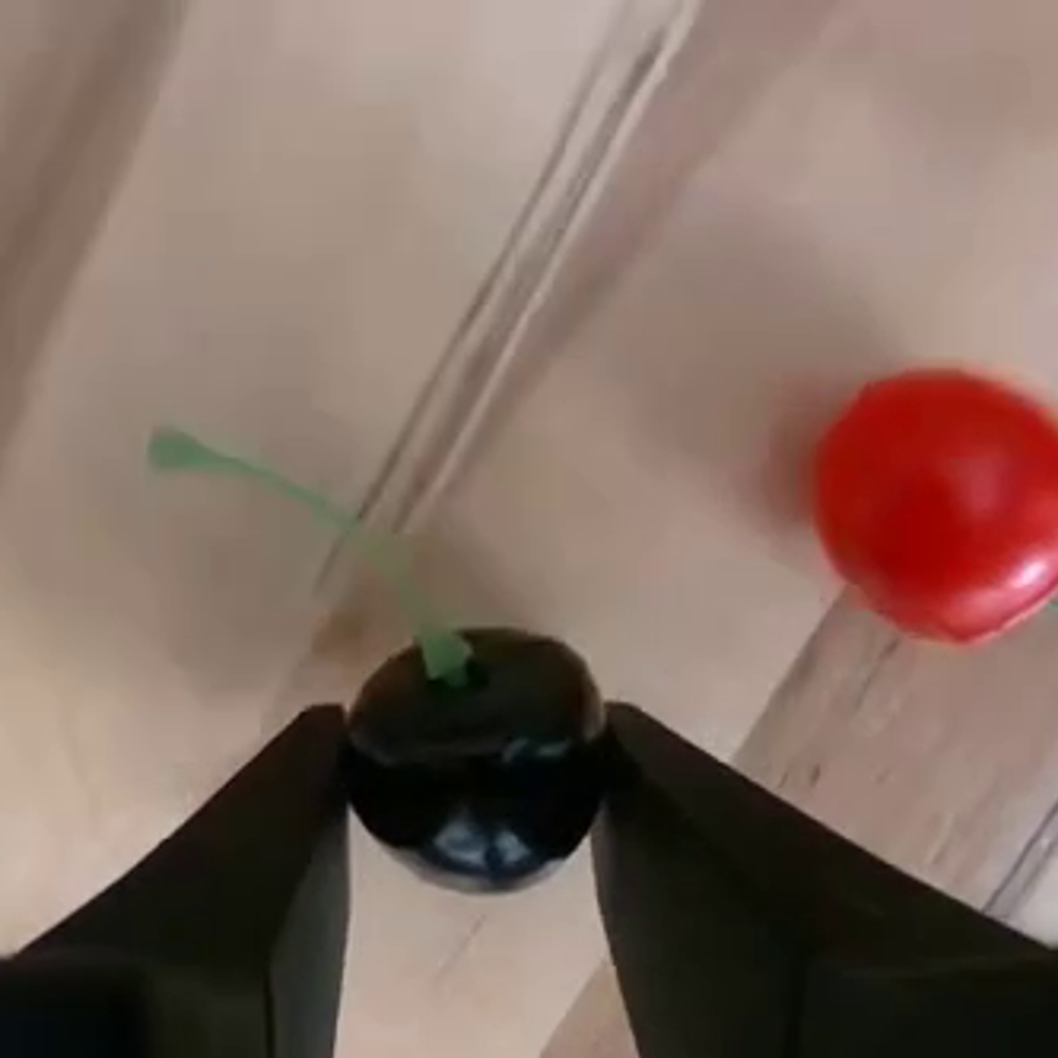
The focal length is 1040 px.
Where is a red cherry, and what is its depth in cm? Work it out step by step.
Position in the image: (951, 503)
Edge pixels: (870, 609), (1028, 398)
Size in the image = √((1028 − 870)² + (609 − 398)²) = 264 px
Actual size ≈ 2.3 cm
Depth = focal length × actual size / size in the image = 1040 × 2.3 / 264 = 9.1 cm
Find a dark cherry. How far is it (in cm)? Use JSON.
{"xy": [478, 754], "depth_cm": 9.4}
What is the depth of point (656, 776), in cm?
8.6
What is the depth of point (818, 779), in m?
0.118
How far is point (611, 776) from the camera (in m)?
0.094
